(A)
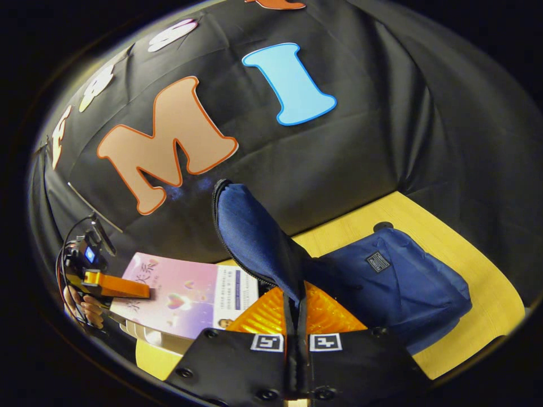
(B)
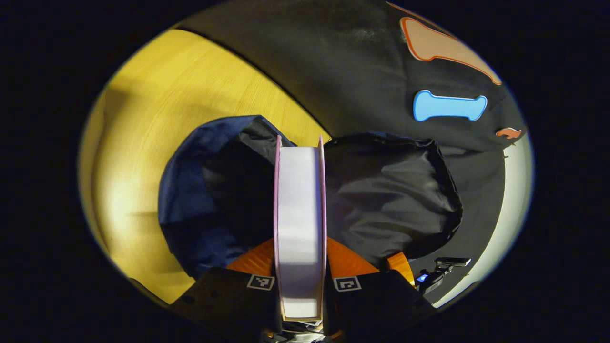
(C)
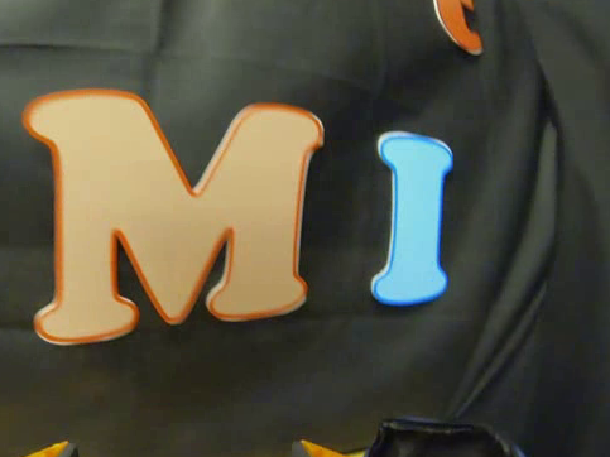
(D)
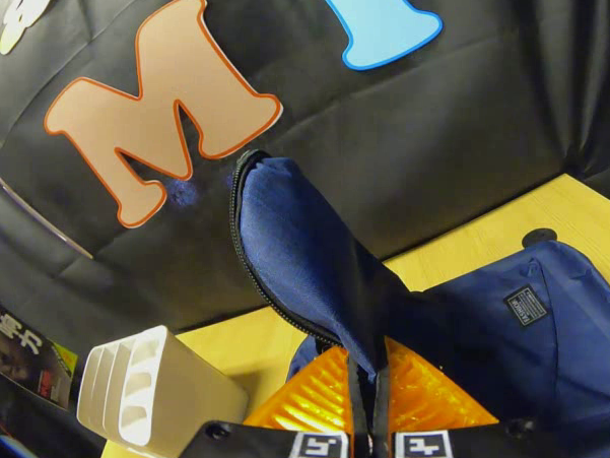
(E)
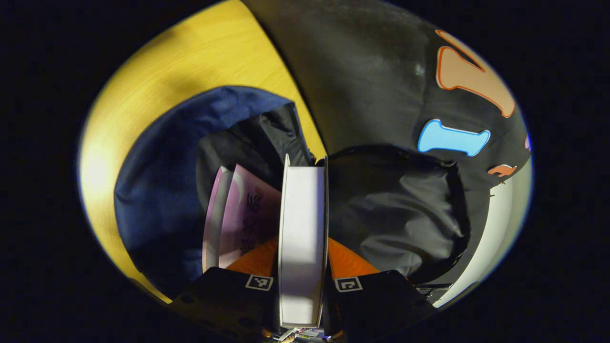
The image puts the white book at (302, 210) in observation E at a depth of 0.11 m.
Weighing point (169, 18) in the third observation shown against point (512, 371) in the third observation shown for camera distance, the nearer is point (169, 18) in the third observation shown.
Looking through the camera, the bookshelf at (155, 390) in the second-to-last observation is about 0.33 m away.
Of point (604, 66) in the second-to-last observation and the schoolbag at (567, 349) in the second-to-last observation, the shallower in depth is the schoolbag at (567, 349) in the second-to-last observation.
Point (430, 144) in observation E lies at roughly 0.36 m from the camera.
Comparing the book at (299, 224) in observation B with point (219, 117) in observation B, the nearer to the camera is the book at (299, 224) in observation B.
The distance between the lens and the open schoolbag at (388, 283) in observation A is 0.23 m.
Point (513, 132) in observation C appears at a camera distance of 0.76 m.
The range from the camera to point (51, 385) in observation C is 0.39 m.
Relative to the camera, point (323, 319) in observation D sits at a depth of 0.12 m.
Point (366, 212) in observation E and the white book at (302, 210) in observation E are 0.07 m apart.
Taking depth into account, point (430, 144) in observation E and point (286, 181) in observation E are 0.49 m apart.
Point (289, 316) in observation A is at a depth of 0.08 m.
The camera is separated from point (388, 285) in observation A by 0.22 m.
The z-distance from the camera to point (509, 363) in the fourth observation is 0.22 m.
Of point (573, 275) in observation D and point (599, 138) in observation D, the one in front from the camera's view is point (573, 275) in observation D.
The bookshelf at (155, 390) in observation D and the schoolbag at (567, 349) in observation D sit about 0.45 m from each other.
